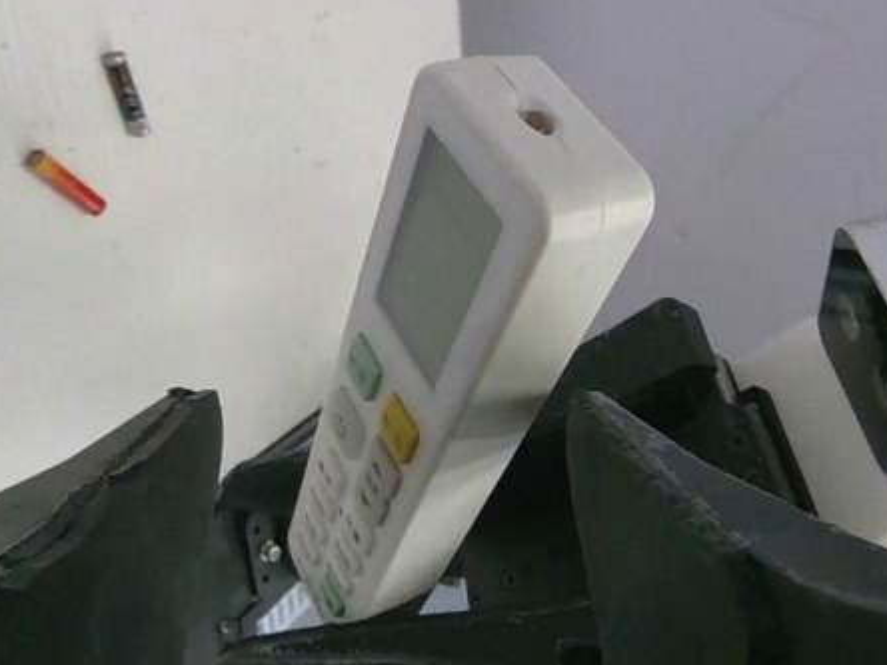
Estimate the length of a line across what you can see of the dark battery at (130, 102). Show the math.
True size ≈ 4.3 cm
Endpoints: (110, 50), (143, 134)
Size in pixels = √((143 − 110)² + (134 − 50)²) = 90 px
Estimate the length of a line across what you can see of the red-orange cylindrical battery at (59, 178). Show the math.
True size ≈ 4.3 cm
Endpoints: (29, 154), (101, 211)
Size in pixels = √((101 − 29)² + (211 − 154)²) = 92 px
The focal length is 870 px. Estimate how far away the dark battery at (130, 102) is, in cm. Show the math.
Distance = focal length × true size ÷ size in pixels = 870 × 4.3 ÷ 90 = 41.6 cm
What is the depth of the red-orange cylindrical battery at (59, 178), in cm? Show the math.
Distance = focal length × true size ÷ size in pixels = 870 × 4.3 ÷ 92 = 40.7 cm
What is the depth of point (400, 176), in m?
0.13
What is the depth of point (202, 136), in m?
0.48
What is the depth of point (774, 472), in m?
0.19
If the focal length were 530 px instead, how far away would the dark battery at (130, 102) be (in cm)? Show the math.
Distance = focal length × true size ÷ size in pixels = 530 × 4.3 ÷ 90 = 25.3 cm
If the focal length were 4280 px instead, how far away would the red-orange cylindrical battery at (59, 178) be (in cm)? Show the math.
Distance = focal length × true size ÷ size in pixels = 4280 × 4.3 ÷ 92 = 200.0 cm
